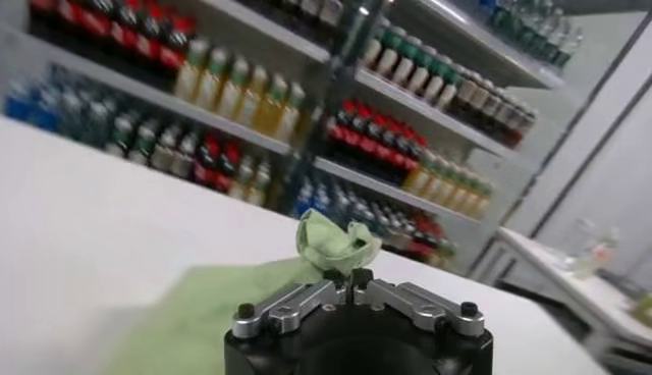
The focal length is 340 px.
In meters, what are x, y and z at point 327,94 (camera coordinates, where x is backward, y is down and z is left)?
(-1.126, -0.330, -0.004)

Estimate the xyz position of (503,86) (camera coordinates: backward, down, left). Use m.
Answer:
(-1.738, -0.556, -0.925)

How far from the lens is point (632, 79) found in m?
2.26

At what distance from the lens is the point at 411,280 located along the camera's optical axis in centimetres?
59.0

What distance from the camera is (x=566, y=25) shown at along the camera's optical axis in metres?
1.42

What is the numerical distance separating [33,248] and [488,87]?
151.1cm

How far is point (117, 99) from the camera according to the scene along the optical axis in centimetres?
124.2

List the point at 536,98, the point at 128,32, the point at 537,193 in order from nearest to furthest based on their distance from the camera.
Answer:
1. the point at 128,32
2. the point at 536,98
3. the point at 537,193

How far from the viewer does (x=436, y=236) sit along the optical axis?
1.58 m

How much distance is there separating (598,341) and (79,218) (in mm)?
1334

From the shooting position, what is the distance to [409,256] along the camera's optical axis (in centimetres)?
158.0

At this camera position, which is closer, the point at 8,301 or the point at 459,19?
the point at 8,301

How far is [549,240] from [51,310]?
319.0 centimetres

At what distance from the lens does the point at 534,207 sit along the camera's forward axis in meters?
2.51

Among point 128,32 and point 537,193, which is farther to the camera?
point 537,193

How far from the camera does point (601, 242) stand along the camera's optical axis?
122.2cm

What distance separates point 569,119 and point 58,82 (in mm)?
1956
